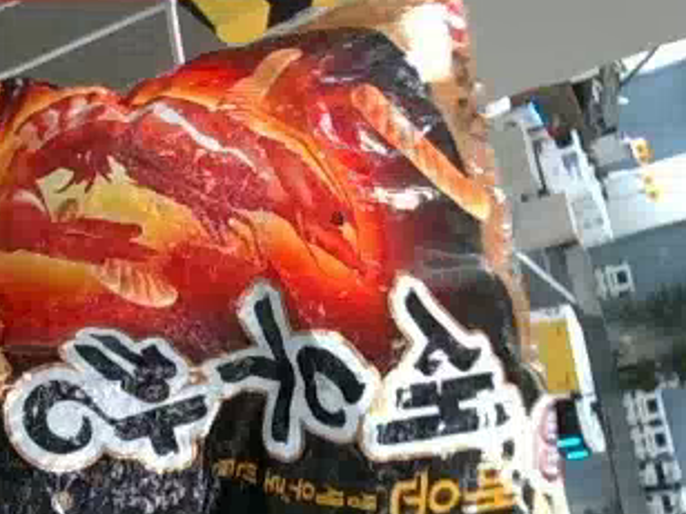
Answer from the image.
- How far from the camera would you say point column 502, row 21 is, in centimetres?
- approx. 174.4 cm
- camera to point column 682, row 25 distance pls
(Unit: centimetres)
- approx. 192.6 cm
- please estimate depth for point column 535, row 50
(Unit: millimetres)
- approx. 1894 mm
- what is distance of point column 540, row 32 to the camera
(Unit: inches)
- approx. 71.6 in
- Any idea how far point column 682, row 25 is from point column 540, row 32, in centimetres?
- approx. 32.7 cm
